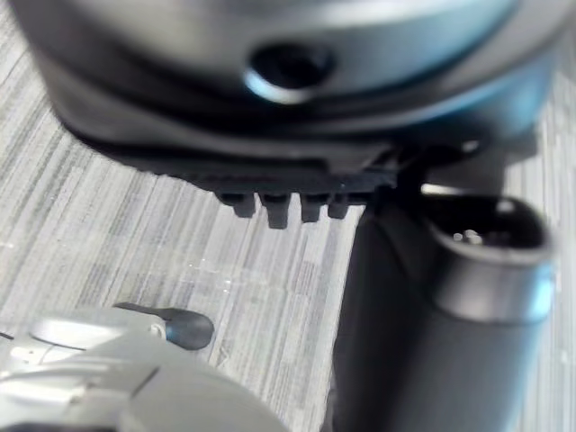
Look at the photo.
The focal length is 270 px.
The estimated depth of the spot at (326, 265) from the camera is 63.1cm.
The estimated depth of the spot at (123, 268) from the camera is 50.5cm.
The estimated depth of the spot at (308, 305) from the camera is 60.4cm.
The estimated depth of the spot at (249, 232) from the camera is 58.8cm.
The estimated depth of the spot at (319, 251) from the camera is 63.1cm.
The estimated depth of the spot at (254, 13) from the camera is 3.7cm.
